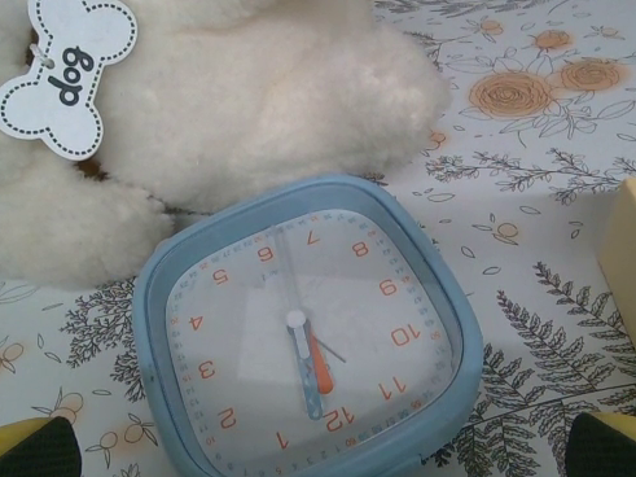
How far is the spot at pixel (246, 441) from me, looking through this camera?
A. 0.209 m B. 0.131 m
B
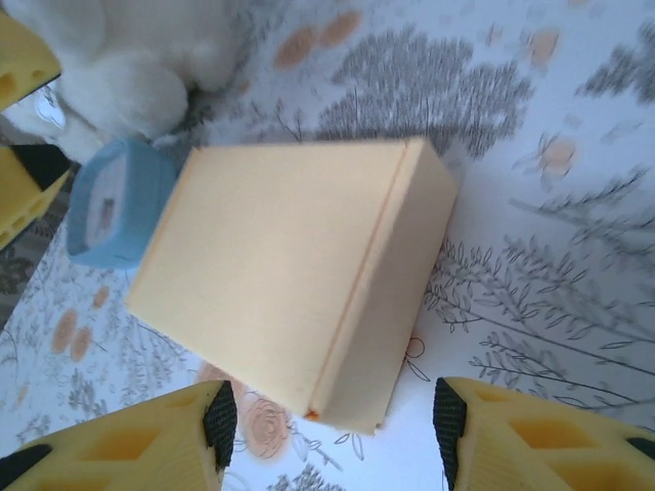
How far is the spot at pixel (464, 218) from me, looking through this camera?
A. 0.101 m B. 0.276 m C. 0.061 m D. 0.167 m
D
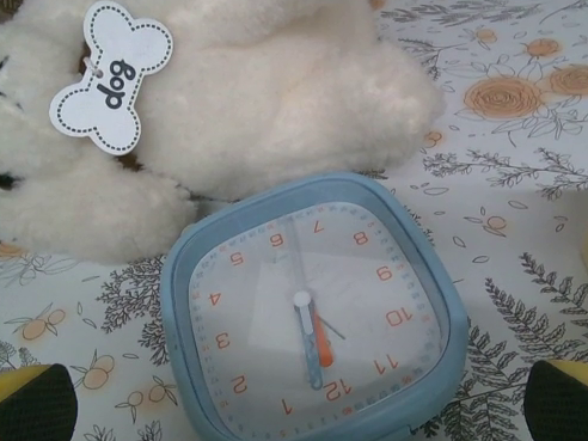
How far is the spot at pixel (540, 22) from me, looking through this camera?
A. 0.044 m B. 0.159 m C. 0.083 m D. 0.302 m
D
